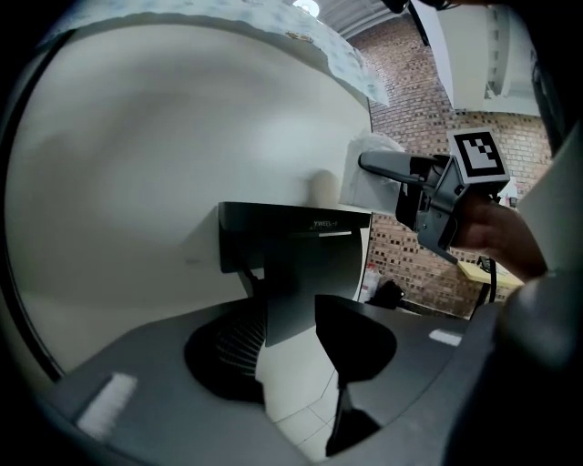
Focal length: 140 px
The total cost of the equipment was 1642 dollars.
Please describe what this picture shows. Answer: The picture is a wide-angle view past dark gripper jaws of a pale surface with a black object at its edge, with a hand-held gripper bearing a black and white marker and a brick-patterned surface on the right.
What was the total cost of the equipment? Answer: The total cost of the equipment was 1642 dollars.
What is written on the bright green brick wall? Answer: The brick wall is not bright green; it is in brownish and reddish tones.
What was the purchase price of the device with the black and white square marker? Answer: The photo does not show what that device cost, so its purchase price cannot be determined.
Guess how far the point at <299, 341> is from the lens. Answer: 28.3 cm.
